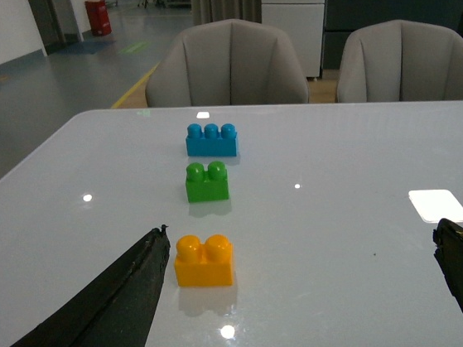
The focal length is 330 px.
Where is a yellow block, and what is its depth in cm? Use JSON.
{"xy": [204, 261], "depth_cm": 36.6}
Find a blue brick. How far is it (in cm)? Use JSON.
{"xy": [211, 139], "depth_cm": 62.1}
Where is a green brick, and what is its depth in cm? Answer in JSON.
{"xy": [206, 181], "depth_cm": 49.9}
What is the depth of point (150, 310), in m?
0.087
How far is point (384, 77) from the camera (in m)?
0.986
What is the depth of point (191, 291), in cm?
37.9
